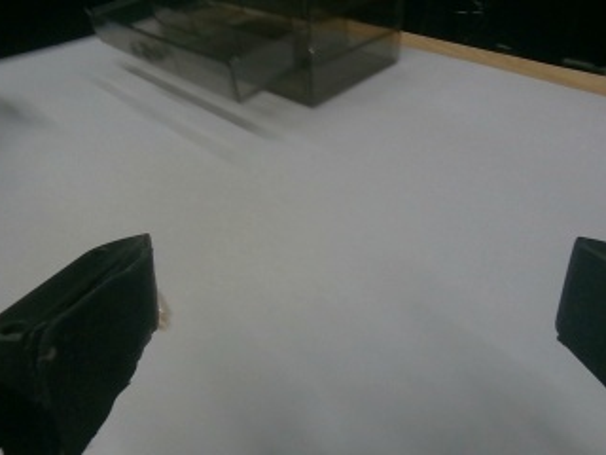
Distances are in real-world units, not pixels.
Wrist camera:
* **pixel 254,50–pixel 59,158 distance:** 17.2 centimeters
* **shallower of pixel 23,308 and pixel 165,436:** pixel 23,308
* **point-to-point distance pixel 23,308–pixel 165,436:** 12.4 centimeters
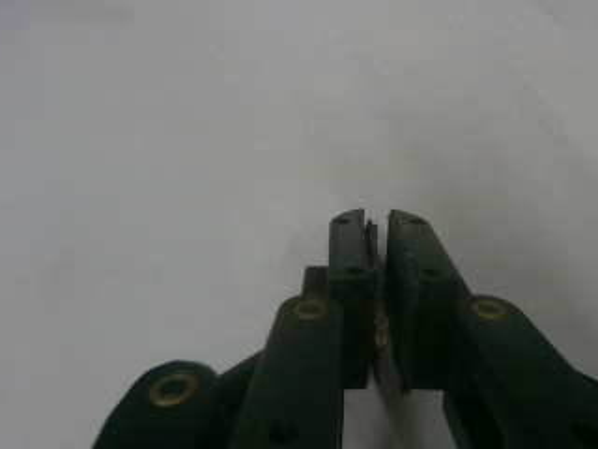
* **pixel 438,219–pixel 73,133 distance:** 12.8 centimeters
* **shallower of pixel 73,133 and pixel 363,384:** pixel 363,384
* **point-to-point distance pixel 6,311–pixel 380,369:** 10.9 centimeters
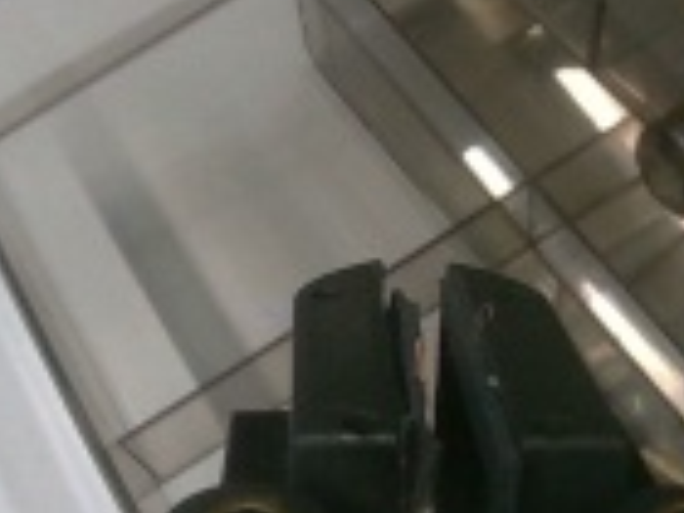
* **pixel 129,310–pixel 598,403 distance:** 13.7 centimeters
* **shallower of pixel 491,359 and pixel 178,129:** pixel 491,359
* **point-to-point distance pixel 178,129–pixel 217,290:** 4.0 centimeters
